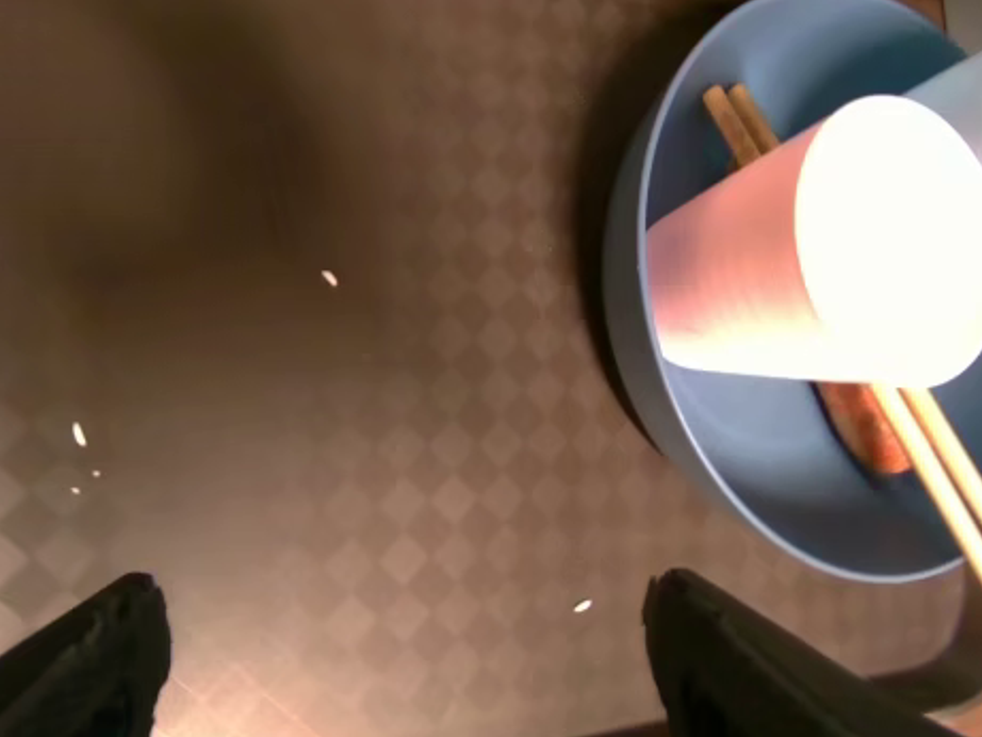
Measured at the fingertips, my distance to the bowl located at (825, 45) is 27.1 centimetres.
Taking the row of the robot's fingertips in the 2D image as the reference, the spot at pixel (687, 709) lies below it.
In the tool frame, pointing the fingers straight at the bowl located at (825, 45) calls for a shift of 15.8 centimetres to the right and 6.6 centimetres up.
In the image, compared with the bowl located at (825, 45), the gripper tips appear lower.
